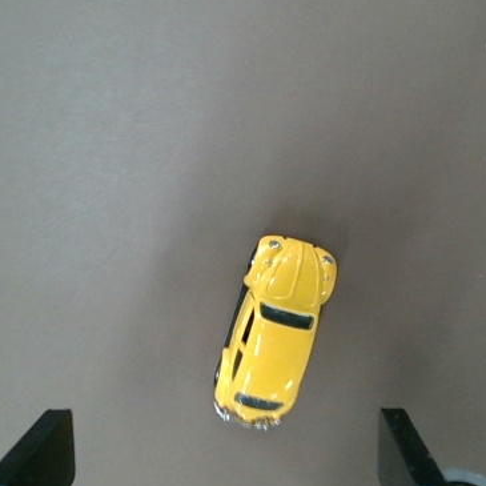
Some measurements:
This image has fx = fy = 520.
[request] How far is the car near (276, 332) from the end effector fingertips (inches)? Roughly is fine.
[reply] 4
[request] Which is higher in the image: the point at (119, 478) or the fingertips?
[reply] the fingertips
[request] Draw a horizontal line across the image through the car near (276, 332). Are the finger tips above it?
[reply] no
